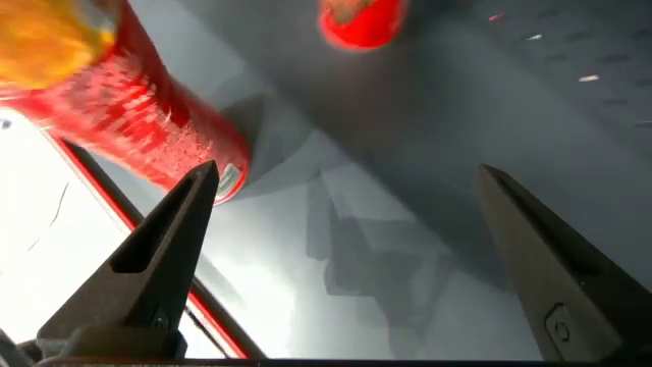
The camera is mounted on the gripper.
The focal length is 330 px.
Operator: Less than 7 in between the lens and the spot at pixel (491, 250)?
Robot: no
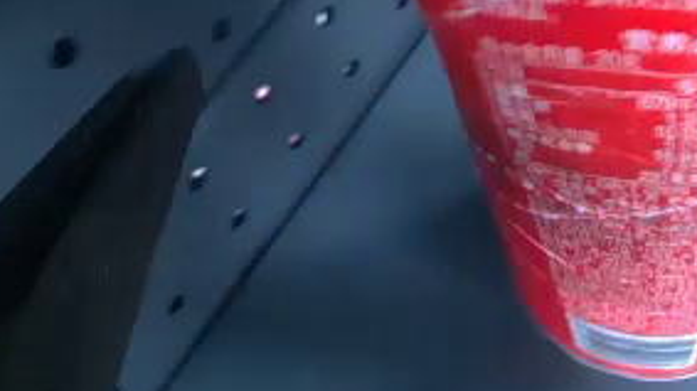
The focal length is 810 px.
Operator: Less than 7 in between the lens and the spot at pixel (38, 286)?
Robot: yes
